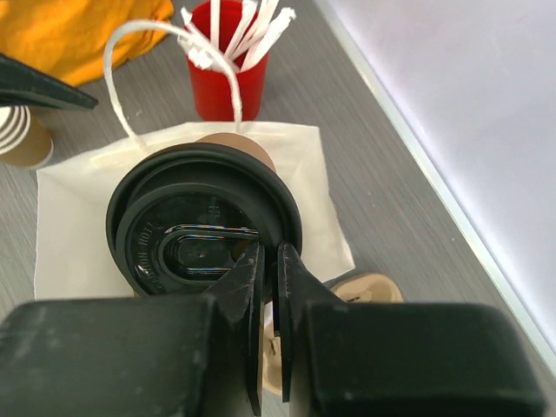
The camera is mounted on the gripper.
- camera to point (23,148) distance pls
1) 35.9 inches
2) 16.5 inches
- 2
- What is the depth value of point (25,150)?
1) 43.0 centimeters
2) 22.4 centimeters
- 1
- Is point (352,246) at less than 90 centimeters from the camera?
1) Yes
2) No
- 1
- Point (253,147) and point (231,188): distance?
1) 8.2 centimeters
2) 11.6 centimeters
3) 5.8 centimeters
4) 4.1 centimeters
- 3
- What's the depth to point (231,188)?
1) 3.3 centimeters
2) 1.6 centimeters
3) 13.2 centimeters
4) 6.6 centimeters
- 3
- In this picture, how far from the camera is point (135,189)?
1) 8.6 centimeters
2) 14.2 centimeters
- 2
